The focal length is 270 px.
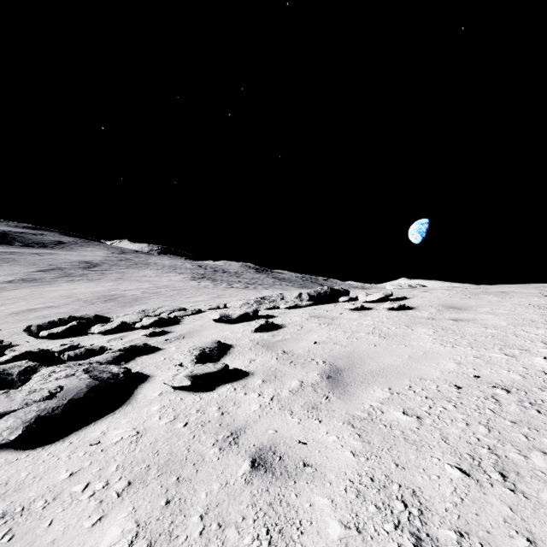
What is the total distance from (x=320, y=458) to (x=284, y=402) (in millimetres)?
825

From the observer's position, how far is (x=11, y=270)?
112 feet

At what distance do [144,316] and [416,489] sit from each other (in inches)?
347

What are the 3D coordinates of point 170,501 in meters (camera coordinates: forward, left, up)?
(1.58, 0.59, -1.32)

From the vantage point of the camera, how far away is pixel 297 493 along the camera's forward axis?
1520 millimetres

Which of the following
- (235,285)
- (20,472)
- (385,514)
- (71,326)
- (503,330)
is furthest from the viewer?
(235,285)

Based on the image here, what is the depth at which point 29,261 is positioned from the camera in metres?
42.8

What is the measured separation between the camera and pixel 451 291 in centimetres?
856

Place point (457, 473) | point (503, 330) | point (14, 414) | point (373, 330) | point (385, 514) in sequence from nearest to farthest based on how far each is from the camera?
point (385, 514) → point (457, 473) → point (14, 414) → point (503, 330) → point (373, 330)

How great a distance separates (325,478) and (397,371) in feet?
5.41

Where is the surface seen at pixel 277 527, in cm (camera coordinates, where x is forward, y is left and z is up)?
(133, -2, -124)

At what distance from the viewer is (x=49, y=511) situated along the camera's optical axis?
63.7 inches

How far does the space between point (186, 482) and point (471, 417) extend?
2.00m

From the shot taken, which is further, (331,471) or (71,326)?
(71,326)

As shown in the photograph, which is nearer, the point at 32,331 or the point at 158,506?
the point at 158,506

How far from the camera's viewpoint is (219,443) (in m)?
2.07

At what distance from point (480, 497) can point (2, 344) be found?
9.91m

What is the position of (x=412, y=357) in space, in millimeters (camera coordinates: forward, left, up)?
(3207, -1629, -987)

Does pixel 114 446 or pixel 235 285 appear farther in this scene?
pixel 235 285

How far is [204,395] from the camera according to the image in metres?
2.94

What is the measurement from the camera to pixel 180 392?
10.1ft

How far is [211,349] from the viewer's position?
4305mm

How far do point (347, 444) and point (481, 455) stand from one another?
770 millimetres
